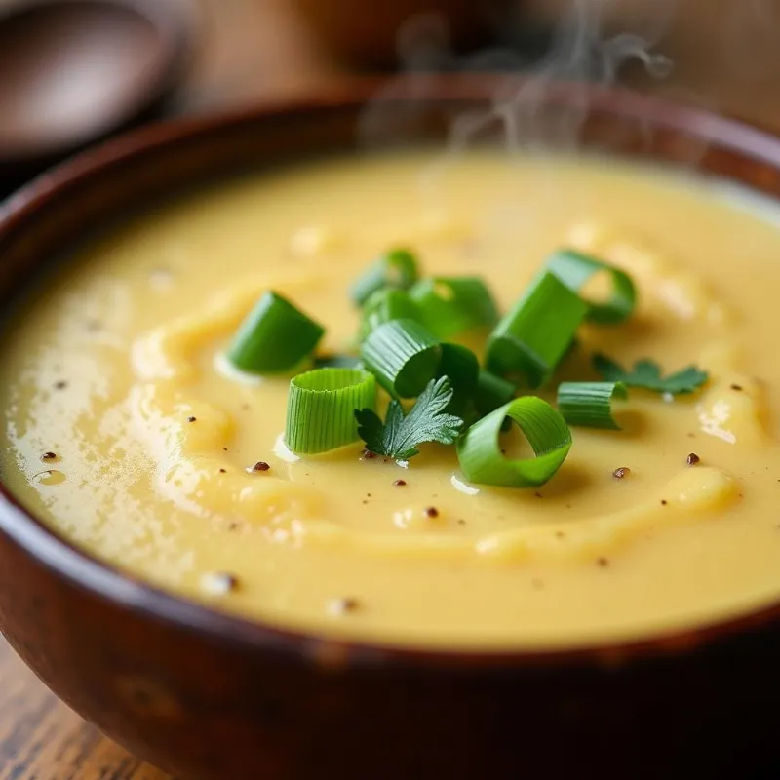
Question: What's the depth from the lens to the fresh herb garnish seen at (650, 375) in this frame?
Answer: Approximately 310 millimeters

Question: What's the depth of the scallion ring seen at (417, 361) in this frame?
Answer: Approximately 298 millimeters

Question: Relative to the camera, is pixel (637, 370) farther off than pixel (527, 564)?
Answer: Yes

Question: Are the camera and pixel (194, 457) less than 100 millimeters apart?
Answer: No

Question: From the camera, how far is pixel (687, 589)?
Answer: Approximately 265 millimeters

